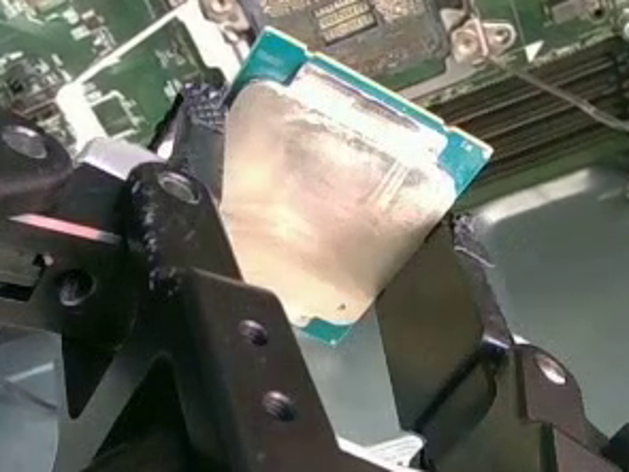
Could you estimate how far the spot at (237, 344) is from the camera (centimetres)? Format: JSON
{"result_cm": 8}
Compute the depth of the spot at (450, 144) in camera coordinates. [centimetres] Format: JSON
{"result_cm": 14}
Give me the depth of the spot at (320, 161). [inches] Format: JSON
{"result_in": 6}
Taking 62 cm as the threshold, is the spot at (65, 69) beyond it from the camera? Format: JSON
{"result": false}
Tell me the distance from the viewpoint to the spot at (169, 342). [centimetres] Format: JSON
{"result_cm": 9}
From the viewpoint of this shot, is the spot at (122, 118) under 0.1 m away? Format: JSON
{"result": false}
